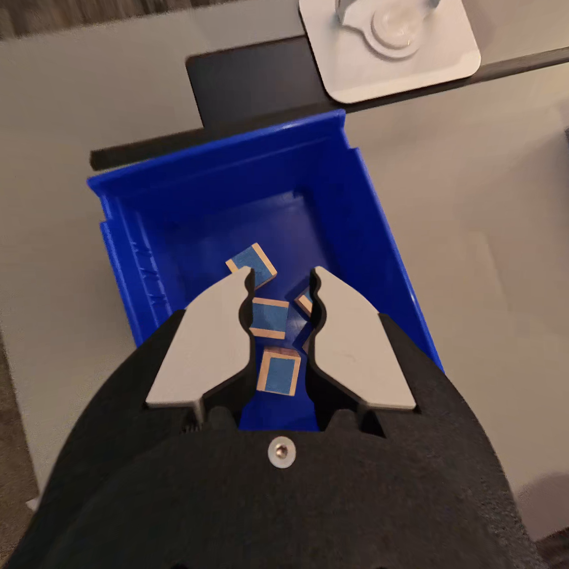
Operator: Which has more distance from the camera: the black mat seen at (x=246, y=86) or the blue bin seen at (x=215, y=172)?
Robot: The black mat
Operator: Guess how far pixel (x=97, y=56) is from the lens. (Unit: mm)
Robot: Approximately 290 millimetres
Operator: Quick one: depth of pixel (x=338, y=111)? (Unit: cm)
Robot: Approximately 19.8 centimetres
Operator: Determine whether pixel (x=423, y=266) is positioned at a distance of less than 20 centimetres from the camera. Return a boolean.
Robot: False
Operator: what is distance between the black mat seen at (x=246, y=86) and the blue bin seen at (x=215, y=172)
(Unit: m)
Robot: Approximately 0.173 metres
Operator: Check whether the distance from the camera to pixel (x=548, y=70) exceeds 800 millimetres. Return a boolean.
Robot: False
